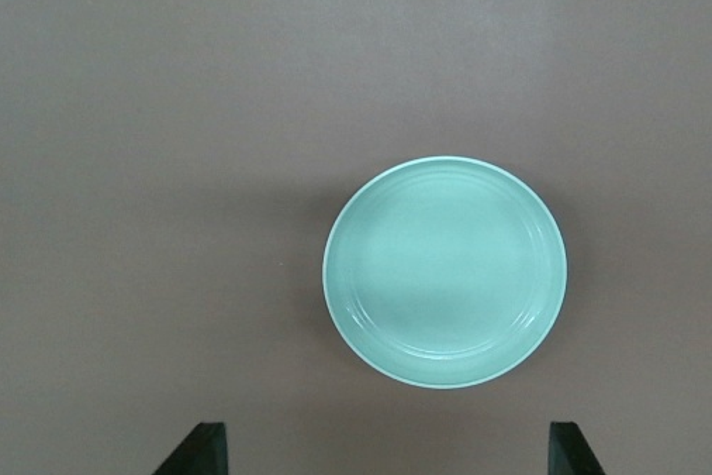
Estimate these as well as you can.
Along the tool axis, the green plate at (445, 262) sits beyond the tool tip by 30 cm.
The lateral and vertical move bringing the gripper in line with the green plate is 3 cm right and 1 cm up.
